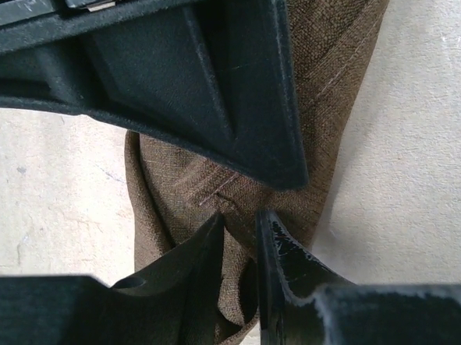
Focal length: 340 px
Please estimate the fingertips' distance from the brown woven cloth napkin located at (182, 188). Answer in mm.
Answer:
The gap is 32 mm.
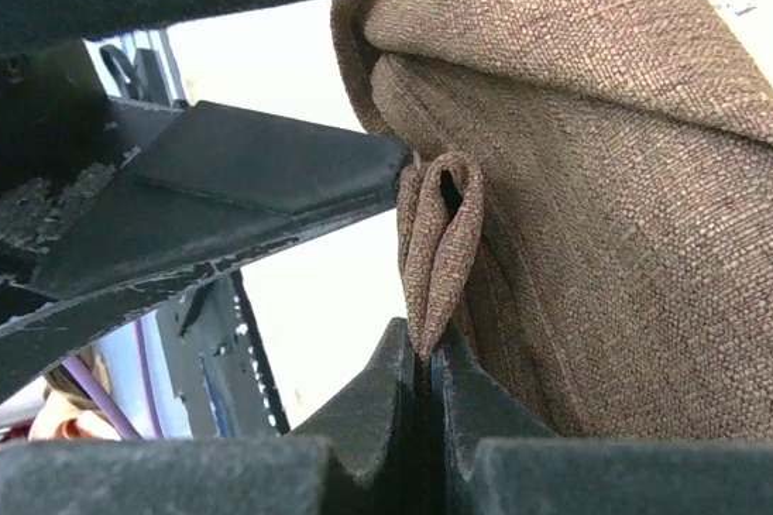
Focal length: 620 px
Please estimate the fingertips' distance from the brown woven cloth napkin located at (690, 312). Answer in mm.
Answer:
The gap is 66 mm.
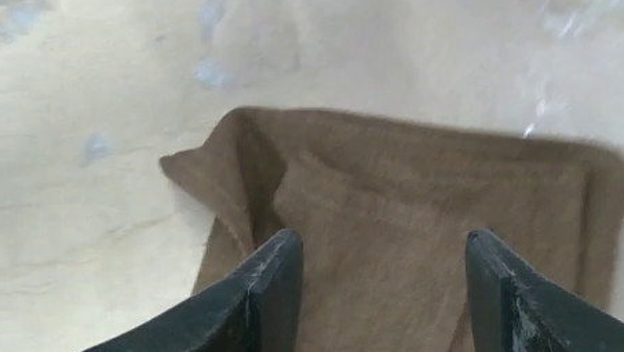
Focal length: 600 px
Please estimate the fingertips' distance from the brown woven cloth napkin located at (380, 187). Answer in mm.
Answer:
The gap is 110 mm.
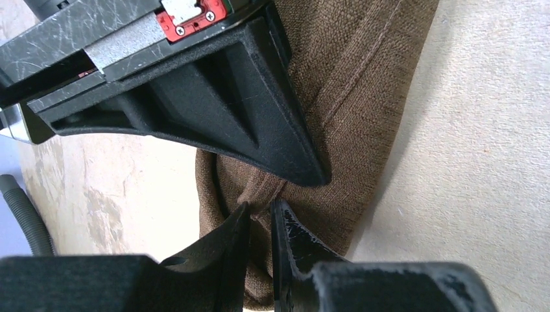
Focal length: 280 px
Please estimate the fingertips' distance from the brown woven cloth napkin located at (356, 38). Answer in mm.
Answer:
The gap is 91 mm.
